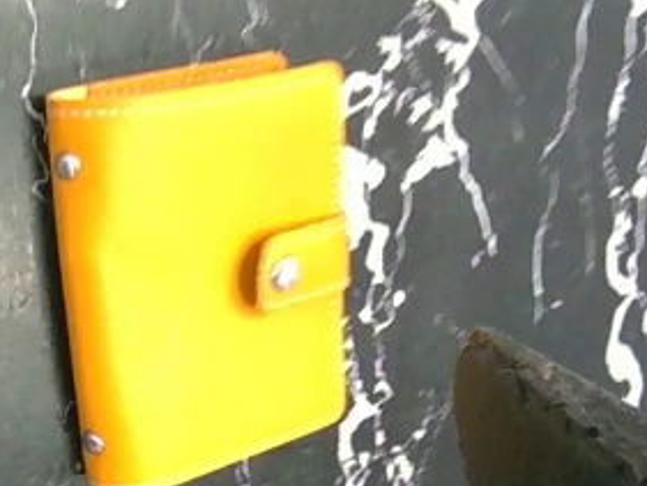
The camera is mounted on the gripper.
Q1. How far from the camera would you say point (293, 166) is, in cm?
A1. 26.0 centimetres, roughly.

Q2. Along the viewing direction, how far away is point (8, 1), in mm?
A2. 221 millimetres from the camera.

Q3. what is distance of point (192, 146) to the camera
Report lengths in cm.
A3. I'd say 23.6 centimetres.

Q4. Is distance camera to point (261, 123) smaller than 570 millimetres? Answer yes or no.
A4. Yes.

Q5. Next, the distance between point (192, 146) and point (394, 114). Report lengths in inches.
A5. That's roughly 3.5 inches.

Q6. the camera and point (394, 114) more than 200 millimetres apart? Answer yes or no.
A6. Yes.

